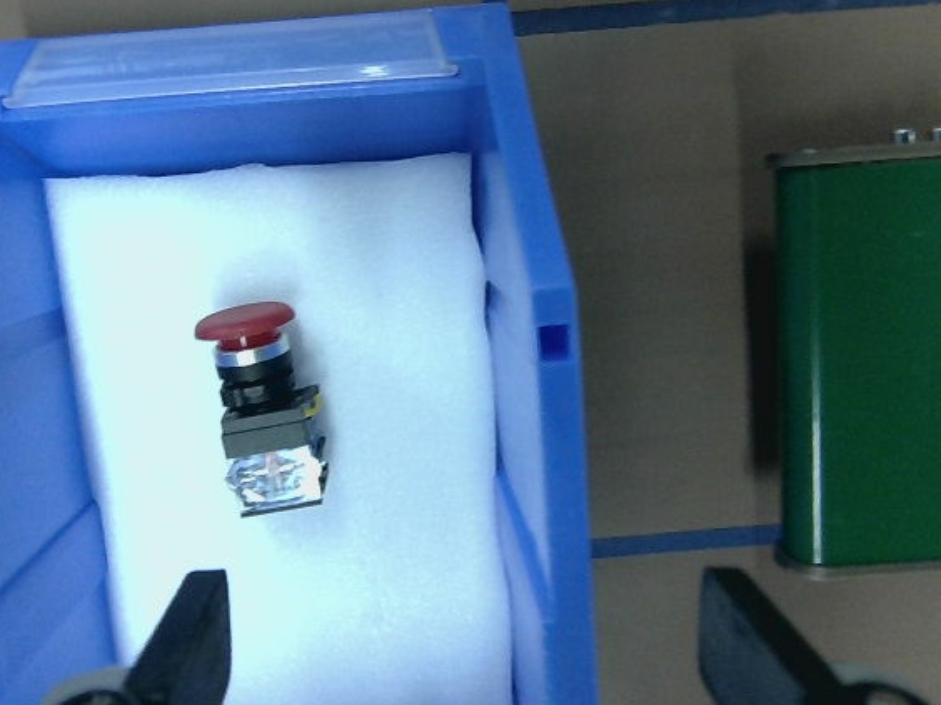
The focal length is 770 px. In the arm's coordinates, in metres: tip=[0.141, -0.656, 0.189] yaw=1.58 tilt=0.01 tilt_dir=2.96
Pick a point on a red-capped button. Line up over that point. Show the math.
Red-capped button: at (249, 325)
Where the gripper would land: (444, 408)
Error right in the image ≈ -0.071 m
Error up in the image ≈ 0.041 m
Image right, in the arm's axes = (cos(yaw), sin(yaw)) = (cos(1.58), sin(1.58)) = (-0.009, 1.000)
Image up, in the arm's axes = (-sin(yaw), cos(yaw)) = (-1.000, -0.009)
Move = error right · image right + error up · image up = -0.071 · (-0.009, 1.000) + 0.041 · (-1.000, -0.009) = (-0.040, -0.071) m
Target = tip + move = (0.141, -0.656) + (-0.040, -0.071) = (0.101, -0.727) m
Length of the move = √((-0.040)² + (-0.071)²) = 0.081 m
Already lined up (within 0.02 m)? 0.081 ≥ 0.02, so no
